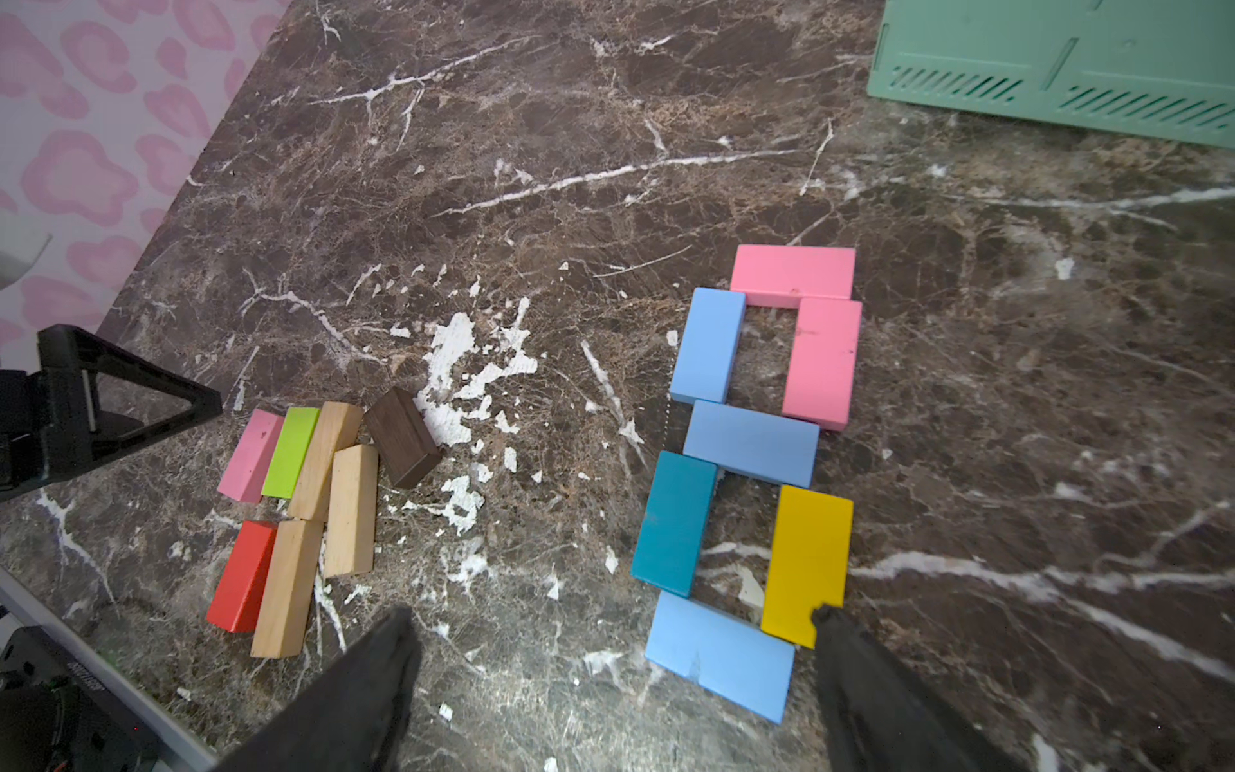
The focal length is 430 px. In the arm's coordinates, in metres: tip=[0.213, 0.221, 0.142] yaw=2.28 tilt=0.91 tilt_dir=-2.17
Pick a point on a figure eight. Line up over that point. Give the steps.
Figure eight: pixel (752, 442)
Where the gripper would land: (695, 608)
Offset right in the picture ≈ 0.033 m
Offset up in the picture ≈ 0.069 m
Picture right, in the arm's axes = (cos(yaw), sin(yaw)) = (cos(2.28), sin(2.28)) = (-0.651, 0.759)
Picture up, in the arm's axes = (-sin(yaw), cos(yaw)) = (-0.759, -0.651)
Move = offset right * picture right + offset up * picture up = 0.033 * (-0.651, 0.759) + 0.069 * (-0.759, -0.651) = (-0.074, -0.020) m
Target = tip + move = (0.213, 0.221) + (-0.074, -0.020) = (0.139, 0.201) m
Length of the move = sqrt((-0.074)^2 + (-0.020)^2) = 0.077 m
Lined up to begin with (within 0.02 m)? 0.077 >= 0.02, so no
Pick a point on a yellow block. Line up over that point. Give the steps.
Yellow block: pixel (809, 554)
Where the gripper would land: (695, 608)
Offset right in the picture ≈ 0.052 m
Offset up in the picture ≈ 0.020 m
Picture right, in the arm's axes = (cos(yaw), sin(yaw)) = (cos(2.28), sin(2.28)) = (-0.651, 0.759)
Picture up, in the arm's axes = (-sin(yaw), cos(yaw)) = (-0.759, -0.651)
Move = offset right * picture right + offset up * picture up = 0.052 * (-0.651, 0.759) + 0.020 * (-0.759, -0.651) = (-0.049, 0.026) m
Target = tip + move = (0.213, 0.221) + (-0.049, 0.026) = (0.164, 0.247) m
Length of the move = sqrt((-0.049)^2 + 0.026^2) = 0.055 m
Lined up to begin with (within 0.02 m)? 0.055 >= 0.02, so no
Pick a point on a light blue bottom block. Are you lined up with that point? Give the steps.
Light blue bottom block: pixel (722, 658)
Where the gripper would land: (695, 608)
Offset right in the picture ≈ 0.011 m
Offset up in the picture ≈ -0.018 m
Picture right, in the arm's axes = (cos(yaw), sin(yaw)) = (cos(2.28), sin(2.28)) = (-0.651, 0.759)
Picture up, in the arm's axes = (-sin(yaw), cos(yaw)) = (-0.759, -0.651)
Move = offset right * picture right + offset up * picture up = 0.011 * (-0.651, 0.759) + (-0.018) * (-0.759, -0.651) = (0.007, 0.020) m
Target = tip + move = (0.213, 0.221) + (0.007, 0.020) = (0.220, 0.241) m
Length of the move = sqrt(0.007^2 + 0.020^2) = 0.021 m
Lined up (within 0.02 m)? 0.021 >= 0.02, so no
